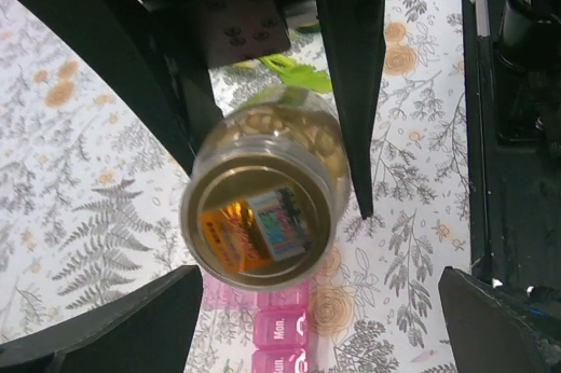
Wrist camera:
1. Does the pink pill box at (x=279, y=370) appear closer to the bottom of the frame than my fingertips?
Yes.
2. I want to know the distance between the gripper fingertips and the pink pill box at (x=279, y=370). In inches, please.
I estimate 6.5 in.
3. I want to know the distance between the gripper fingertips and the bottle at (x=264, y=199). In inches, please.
I estimate 2.1 in.
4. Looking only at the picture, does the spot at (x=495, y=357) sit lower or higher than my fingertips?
In the picture, the spot at (x=495, y=357) appears lower than the fingertips.
